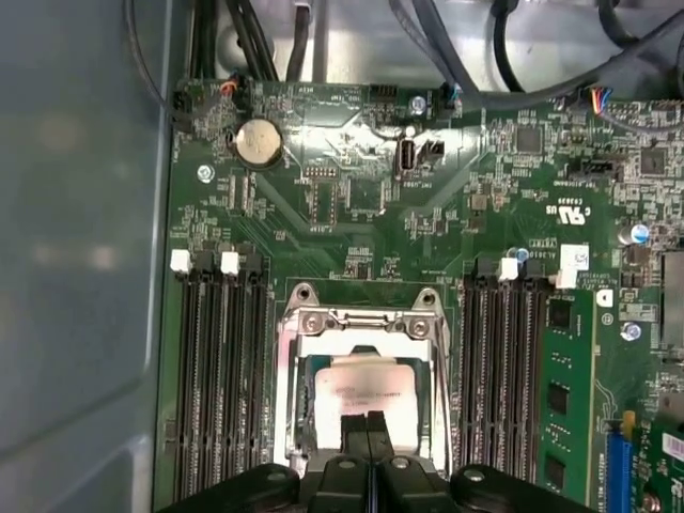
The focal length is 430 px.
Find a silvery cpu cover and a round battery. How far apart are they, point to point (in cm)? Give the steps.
Silvery cpu cover: at (363, 320), depth: about 18.4 cm
Round battery: at (257, 141), depth: about 18.5 cm
Difference across the image: about 9.1 cm
Depth difference = 18.5 - 18.4 = 0.1 cm
Total distance = sqrt(difference across the image^2 + depth difference^2) = sqrt(9.1^2 + 0.1^2) = 9.1 cm
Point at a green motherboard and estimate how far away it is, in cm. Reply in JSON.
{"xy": [353, 215], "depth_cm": 19.1}
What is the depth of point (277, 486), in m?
0.10
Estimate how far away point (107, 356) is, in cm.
14.9
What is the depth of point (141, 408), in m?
0.18
